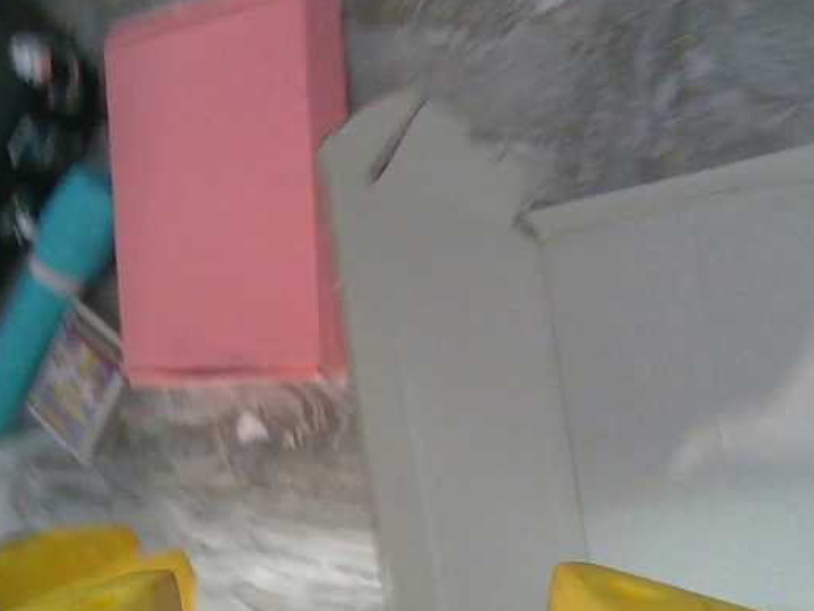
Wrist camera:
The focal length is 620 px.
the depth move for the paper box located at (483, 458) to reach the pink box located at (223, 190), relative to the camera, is farther
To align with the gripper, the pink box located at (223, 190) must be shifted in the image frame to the right.
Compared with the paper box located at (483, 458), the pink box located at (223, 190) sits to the left in the photo.
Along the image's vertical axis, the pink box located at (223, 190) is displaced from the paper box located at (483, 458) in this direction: up.
